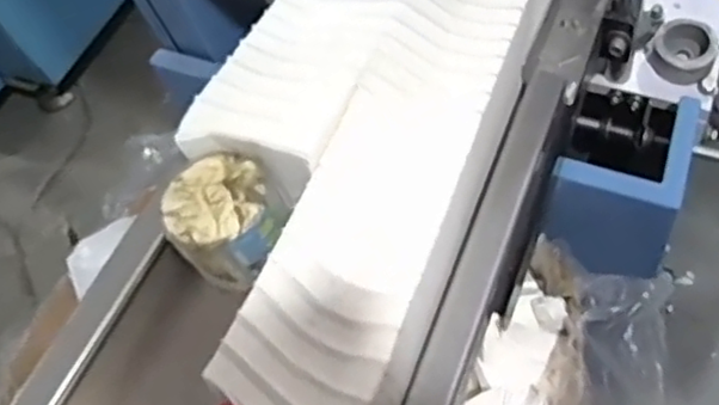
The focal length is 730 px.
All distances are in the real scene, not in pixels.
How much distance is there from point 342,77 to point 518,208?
19.0cm

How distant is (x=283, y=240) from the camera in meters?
0.56

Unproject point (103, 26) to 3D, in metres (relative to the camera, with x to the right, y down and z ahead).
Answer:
(-0.592, -0.429, 1.892)

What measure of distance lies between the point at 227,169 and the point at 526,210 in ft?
0.83

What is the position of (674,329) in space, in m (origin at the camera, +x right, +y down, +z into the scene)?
(0.621, 0.254, 1.394)

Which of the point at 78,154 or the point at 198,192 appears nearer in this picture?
the point at 198,192

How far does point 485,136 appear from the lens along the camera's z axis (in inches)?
22.74

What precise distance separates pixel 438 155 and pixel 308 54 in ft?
0.53

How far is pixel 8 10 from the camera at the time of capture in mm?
1649

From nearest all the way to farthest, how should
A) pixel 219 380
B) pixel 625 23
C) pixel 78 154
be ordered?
pixel 219 380 < pixel 625 23 < pixel 78 154

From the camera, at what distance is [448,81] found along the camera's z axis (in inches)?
23.62

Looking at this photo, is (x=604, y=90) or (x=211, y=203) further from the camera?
(x=604, y=90)

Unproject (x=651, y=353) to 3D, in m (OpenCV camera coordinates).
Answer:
(0.341, 0.177, 0.830)

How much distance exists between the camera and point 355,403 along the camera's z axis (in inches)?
19.39

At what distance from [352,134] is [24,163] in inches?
65.52

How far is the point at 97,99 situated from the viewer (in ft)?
6.36

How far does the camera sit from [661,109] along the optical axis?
0.84 meters

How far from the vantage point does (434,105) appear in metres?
0.59

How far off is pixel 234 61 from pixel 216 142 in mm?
77

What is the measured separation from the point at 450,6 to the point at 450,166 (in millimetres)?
177

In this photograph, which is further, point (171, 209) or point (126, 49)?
point (126, 49)

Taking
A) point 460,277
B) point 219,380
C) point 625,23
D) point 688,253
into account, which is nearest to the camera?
point 219,380

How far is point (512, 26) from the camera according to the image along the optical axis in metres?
0.61
